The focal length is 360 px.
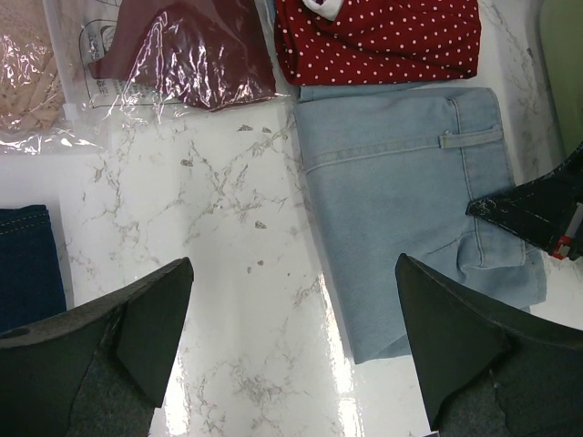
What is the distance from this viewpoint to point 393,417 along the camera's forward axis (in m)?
0.33

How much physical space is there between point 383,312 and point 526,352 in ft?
0.84

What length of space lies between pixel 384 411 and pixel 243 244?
0.661 feet

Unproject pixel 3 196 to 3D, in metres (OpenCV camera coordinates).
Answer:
(-0.233, -0.019, 0.280)

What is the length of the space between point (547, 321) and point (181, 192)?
0.930 feet

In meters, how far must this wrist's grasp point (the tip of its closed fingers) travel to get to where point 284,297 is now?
0.18

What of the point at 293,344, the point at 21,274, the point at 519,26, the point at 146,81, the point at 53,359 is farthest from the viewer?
the point at 519,26

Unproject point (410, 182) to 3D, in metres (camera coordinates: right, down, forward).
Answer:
(0.108, -0.036, 0.339)

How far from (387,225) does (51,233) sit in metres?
0.28

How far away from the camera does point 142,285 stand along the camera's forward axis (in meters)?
0.11

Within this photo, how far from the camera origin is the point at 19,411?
0.06m

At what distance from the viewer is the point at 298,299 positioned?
322 millimetres

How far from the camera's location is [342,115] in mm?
333

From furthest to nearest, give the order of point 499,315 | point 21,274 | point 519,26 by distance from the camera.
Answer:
point 519,26
point 21,274
point 499,315

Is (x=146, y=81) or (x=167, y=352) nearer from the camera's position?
(x=167, y=352)

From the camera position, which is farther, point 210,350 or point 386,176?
point 386,176

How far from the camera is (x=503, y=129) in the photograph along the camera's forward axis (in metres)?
0.36

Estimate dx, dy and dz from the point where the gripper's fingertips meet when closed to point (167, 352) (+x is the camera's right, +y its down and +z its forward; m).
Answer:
(-0.043, 0.027, -0.028)

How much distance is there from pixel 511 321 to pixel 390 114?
11.50 inches

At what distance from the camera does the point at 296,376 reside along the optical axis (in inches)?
12.32

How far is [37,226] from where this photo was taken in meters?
0.26

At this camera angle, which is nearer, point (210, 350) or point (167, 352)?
point (167, 352)

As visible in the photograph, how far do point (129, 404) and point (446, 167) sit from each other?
1.095 feet

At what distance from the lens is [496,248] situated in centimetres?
33.8

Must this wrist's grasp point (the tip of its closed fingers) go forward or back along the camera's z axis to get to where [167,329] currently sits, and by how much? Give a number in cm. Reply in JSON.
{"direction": "back", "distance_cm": 2.9}

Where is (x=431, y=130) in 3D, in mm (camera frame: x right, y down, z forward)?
(131, -87, 347)

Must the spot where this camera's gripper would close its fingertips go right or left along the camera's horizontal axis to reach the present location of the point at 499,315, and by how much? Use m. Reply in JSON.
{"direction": "right", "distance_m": 0.051}
